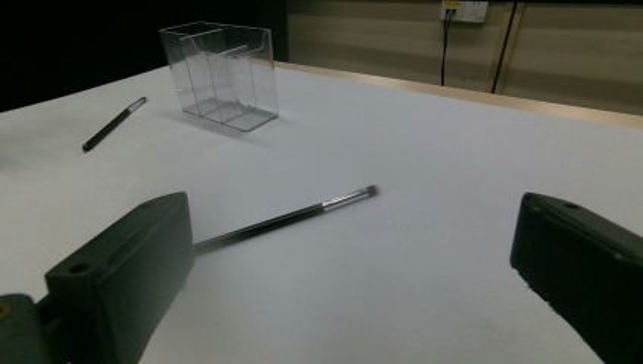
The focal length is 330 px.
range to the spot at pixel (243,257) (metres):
0.22
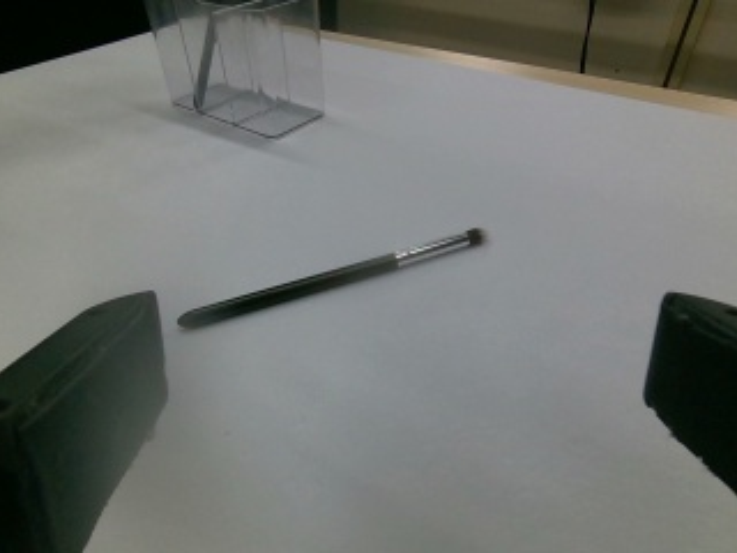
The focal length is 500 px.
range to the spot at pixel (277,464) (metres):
0.17
